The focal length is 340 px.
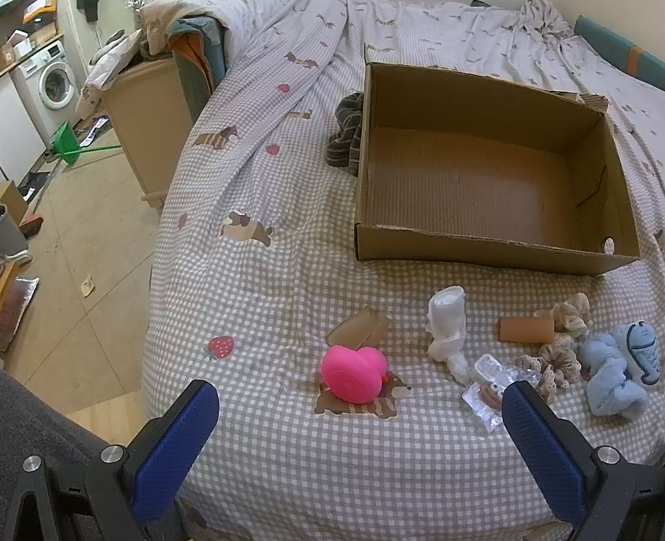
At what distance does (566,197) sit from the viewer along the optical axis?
13.63 inches

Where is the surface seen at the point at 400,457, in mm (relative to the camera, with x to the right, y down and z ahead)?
(45, 129, 203)

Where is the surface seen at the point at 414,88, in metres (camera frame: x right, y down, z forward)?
(0.084, -0.196, 0.315)

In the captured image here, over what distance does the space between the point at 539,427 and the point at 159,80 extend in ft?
3.100

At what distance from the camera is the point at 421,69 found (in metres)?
0.287

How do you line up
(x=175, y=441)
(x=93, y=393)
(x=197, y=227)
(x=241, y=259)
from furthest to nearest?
1. (x=93, y=393)
2. (x=197, y=227)
3. (x=241, y=259)
4. (x=175, y=441)

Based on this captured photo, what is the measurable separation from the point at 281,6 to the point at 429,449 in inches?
43.31

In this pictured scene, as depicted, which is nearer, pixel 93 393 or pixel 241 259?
pixel 241 259

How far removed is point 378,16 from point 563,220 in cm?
98.2

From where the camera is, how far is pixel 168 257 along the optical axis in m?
0.394

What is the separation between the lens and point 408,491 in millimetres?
193

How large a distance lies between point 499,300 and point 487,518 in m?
0.195

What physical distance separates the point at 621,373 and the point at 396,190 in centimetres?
29.7

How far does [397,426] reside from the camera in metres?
0.218

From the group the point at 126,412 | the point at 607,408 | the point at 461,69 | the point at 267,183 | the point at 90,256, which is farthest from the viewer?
the point at 90,256

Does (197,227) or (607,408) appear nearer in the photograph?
(607,408)

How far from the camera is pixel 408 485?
194 mm

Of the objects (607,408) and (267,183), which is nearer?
(607,408)

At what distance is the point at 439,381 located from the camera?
0.248 m

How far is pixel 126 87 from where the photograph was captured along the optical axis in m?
0.673

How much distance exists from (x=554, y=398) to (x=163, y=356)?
34.9 centimetres

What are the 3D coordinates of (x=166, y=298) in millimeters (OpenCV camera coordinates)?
(-176, 28, 325)

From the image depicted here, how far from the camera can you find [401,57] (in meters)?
0.697
